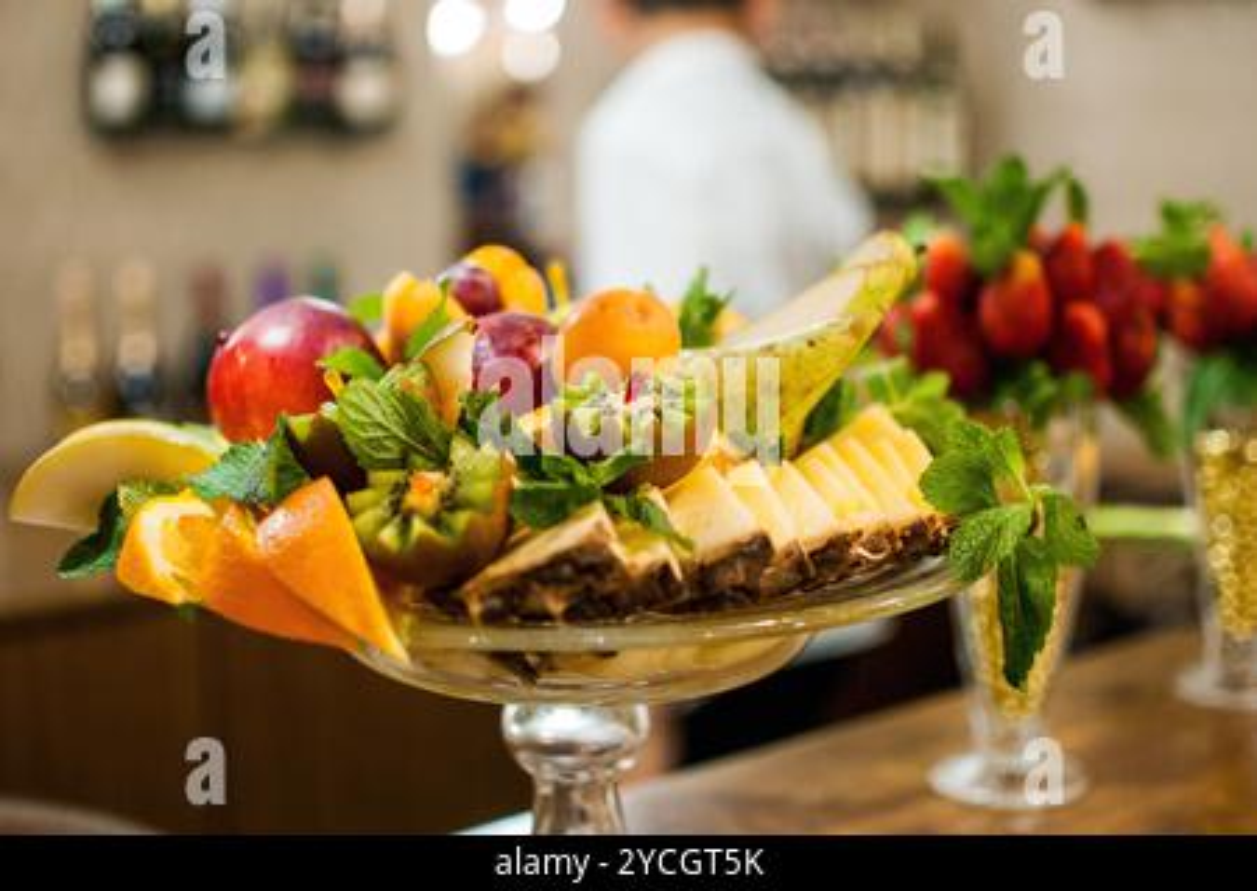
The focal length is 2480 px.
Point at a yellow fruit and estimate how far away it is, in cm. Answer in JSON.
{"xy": [107, 467], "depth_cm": 109.5}
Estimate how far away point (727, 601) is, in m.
1.00
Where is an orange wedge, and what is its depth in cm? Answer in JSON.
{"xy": [328, 565], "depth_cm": 96.0}
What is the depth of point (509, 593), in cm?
96.9
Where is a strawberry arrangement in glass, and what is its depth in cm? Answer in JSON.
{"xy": [1032, 305], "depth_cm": 133.9}
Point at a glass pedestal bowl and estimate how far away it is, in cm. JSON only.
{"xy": [624, 677], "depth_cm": 101.6}
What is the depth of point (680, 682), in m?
1.04
